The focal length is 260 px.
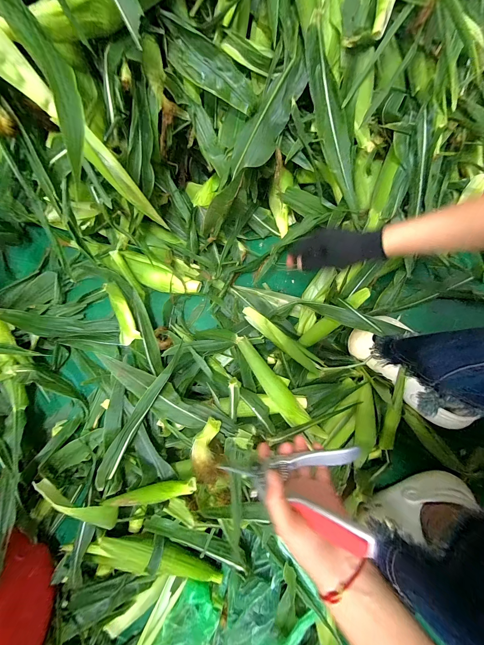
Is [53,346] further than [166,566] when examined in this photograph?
Yes

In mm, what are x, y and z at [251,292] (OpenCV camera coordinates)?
(21, -63, 570)

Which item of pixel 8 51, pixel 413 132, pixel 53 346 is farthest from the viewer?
pixel 53 346

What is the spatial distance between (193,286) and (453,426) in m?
0.56

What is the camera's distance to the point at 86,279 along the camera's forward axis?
1.915 ft

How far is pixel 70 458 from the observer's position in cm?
47.2

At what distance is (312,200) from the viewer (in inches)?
21.77

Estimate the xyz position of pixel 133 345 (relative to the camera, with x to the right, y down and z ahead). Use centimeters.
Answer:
(-21.1, 4.6, 50.6)

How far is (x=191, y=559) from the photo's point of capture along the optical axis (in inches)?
16.74

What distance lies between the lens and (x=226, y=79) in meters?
0.40

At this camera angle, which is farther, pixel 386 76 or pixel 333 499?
pixel 386 76

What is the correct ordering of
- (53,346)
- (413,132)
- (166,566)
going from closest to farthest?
(166,566) → (413,132) → (53,346)

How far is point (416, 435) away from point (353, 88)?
2.045 feet

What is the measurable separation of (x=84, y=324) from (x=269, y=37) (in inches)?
24.11

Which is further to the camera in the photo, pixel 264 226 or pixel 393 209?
pixel 264 226

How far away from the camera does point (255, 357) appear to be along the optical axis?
433 millimetres

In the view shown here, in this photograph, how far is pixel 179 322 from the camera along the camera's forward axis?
552 mm

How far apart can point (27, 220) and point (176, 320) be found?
42.4 cm

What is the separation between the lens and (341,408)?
1.476ft

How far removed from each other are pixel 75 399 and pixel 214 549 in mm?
372

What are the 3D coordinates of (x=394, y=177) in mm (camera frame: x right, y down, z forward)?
(271, -257, 470)

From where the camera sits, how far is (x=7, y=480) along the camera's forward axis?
44.5 cm

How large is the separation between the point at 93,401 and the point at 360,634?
52.4 cm
